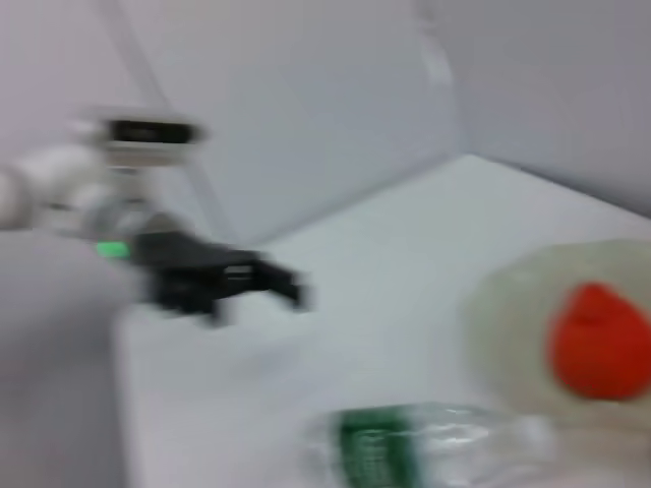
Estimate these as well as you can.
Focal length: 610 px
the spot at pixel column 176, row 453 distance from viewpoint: 58 centimetres
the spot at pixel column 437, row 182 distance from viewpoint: 94 centimetres
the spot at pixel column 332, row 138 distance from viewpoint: 90 centimetres
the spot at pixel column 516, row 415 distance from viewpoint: 49 centimetres
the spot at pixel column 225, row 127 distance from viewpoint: 84 centimetres
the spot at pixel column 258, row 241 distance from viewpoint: 93 centimetres
